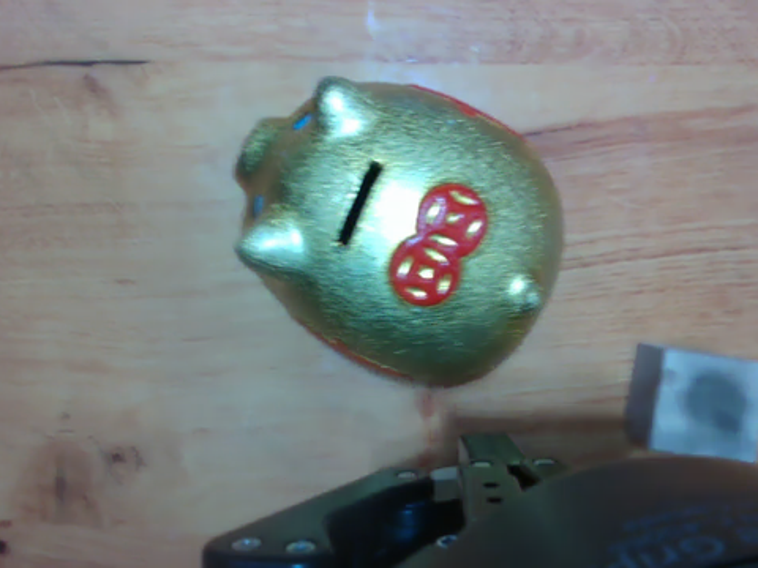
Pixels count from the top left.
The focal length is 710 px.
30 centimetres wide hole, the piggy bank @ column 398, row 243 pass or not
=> Yes
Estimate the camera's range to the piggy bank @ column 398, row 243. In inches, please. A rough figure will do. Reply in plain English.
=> From where the picture was taken, the piggy bank @ column 398, row 243 is about 11 inches away.
